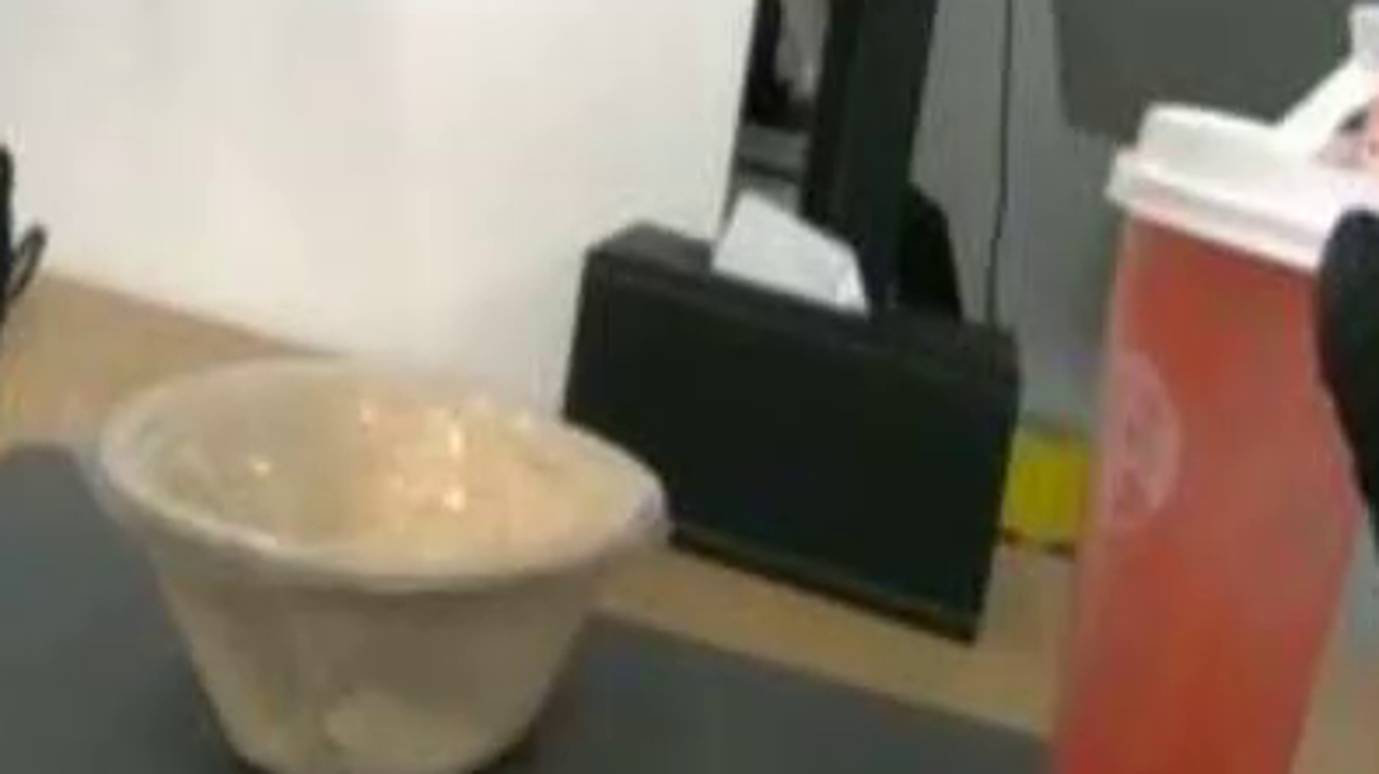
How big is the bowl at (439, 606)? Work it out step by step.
Physical size: about 14.3 cm
Opposite edges: (315, 362), (510, 746)
Size in the image = sqrt((510 - 315)^2 + (746 - 362)^2) = 431 px
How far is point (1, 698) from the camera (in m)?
0.508
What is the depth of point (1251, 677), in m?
0.442
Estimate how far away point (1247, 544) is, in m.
0.436
